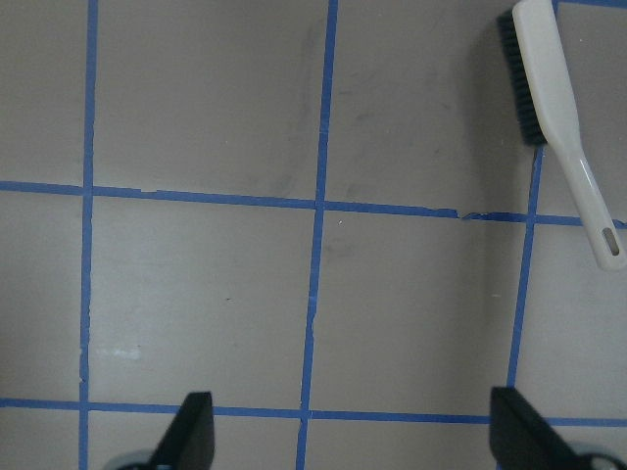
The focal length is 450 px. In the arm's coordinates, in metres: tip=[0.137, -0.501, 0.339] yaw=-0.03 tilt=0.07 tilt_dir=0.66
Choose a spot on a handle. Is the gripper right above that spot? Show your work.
Handle: at (608, 250)
Spot straight below the gripper: (311, 272)
Error right in the image ≈ 0.277 m
Error up in the image ≈ 0.027 m
Image right, in the arm's axes = (cos(yaw), sin(yaw)) = (cos(-0.03), sin(-0.03)) = (1.000, -0.030)
Image up, in the arm's axes = (-sin(yaw), cos(yaw)) = (0.030, 1.000)
Move = error right × image right + error up × image up = 0.277 × (1.000, -0.030) + 0.027 × (0.030, 1.000) = (0.278, 0.019) m
Target = tip + move = (0.137, -0.501) + (0.278, 0.019) = (0.415, -0.482) m
Length of the move = √(0.278² + 0.019²) = 0.279 m
Lined up (within 0.02 m)? 0.279 ≥ 0.02, so no
